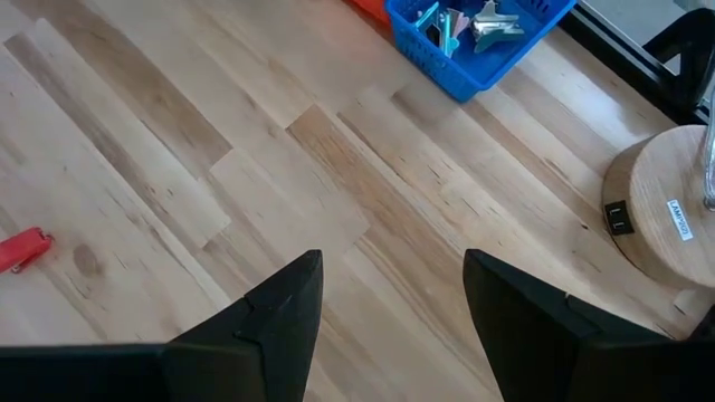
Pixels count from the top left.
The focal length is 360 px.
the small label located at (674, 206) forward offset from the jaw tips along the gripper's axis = 18 cm
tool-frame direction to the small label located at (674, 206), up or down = down
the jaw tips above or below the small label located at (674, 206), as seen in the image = below
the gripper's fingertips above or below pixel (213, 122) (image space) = below
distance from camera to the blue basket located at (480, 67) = 35 cm
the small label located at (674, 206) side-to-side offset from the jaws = right 24 cm
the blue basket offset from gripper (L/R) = right 10 cm
